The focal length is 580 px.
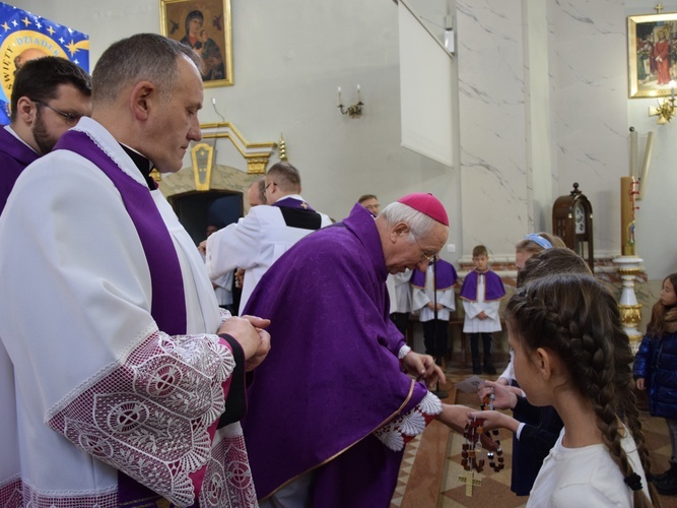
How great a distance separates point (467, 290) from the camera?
7443mm

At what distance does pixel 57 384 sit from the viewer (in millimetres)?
1047

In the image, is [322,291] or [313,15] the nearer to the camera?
[322,291]

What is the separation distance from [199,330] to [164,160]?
1.38ft

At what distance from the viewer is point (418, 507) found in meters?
3.59

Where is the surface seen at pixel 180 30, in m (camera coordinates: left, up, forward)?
(2.67, 3.76, 9.77)

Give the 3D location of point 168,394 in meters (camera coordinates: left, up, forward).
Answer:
(0.32, -0.26, 1.09)

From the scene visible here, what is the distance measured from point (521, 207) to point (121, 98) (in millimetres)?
7186

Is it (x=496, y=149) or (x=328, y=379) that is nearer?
(x=328, y=379)

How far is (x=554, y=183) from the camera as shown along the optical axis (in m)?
9.03

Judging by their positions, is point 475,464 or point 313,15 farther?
point 313,15

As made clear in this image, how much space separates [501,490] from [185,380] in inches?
134

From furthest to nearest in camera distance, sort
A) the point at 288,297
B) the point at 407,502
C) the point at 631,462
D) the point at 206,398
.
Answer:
the point at 407,502 → the point at 288,297 → the point at 631,462 → the point at 206,398

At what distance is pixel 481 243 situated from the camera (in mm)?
8042

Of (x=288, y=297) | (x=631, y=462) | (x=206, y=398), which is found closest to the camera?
(x=206, y=398)

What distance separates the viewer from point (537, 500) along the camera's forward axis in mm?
1438

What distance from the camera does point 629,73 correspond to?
29.7 ft

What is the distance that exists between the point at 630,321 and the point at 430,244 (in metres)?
6.57

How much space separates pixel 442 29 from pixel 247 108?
10.9 ft

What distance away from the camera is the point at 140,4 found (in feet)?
32.7

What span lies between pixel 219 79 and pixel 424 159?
12.0 ft

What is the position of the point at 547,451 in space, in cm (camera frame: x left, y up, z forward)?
(-72, -68, 197)

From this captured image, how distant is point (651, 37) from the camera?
9.00 meters
